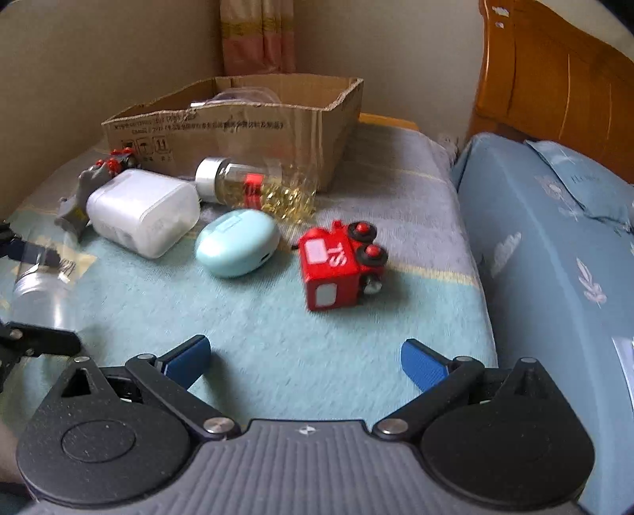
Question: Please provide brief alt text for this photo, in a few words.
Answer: Robot gripper facing assorted small household items

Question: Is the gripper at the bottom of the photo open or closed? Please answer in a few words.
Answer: Open

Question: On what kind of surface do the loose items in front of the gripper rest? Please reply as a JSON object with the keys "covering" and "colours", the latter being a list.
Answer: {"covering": "fabric cloth", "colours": ["light blue-green", "grey", "yellow"]}

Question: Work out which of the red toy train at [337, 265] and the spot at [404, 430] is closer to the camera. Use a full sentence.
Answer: Of the red toy train at [337, 265] and the spot at [404, 430], the camera is closer to the spot at [404, 430].

